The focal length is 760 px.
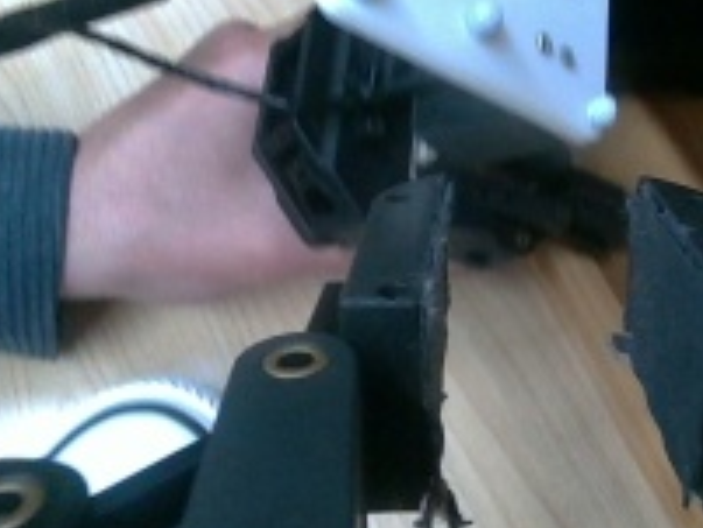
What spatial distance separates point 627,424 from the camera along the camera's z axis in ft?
0.828

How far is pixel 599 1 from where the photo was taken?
16.2 cm

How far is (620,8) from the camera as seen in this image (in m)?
0.254

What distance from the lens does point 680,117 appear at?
0.295 m

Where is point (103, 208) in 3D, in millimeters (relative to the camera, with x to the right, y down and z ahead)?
(-68, -16, 225)

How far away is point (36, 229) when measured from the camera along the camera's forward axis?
223mm

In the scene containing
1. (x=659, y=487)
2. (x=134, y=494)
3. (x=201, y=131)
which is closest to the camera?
(x=134, y=494)

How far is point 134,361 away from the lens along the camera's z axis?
0.276 m

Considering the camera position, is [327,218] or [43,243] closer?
[327,218]

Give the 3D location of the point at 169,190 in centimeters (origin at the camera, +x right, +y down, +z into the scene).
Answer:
(-5.0, -2.1, 22.4)

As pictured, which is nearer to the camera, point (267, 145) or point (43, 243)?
point (267, 145)

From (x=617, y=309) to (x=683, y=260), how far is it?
0.193 metres

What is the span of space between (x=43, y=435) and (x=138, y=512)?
0.720 ft

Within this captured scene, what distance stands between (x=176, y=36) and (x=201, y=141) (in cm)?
13.0

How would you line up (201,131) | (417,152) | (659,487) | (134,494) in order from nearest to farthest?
(134,494) < (417,152) < (201,131) < (659,487)

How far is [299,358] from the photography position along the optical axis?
7.5cm

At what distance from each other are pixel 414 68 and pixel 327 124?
0.025 metres

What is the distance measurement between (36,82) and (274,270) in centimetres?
16.0

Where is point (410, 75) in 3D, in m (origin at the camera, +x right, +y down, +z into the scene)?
(0.014, -0.045, 0.177)

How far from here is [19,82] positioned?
326mm

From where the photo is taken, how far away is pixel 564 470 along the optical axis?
250 mm

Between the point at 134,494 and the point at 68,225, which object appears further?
the point at 68,225

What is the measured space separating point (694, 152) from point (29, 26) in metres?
0.238
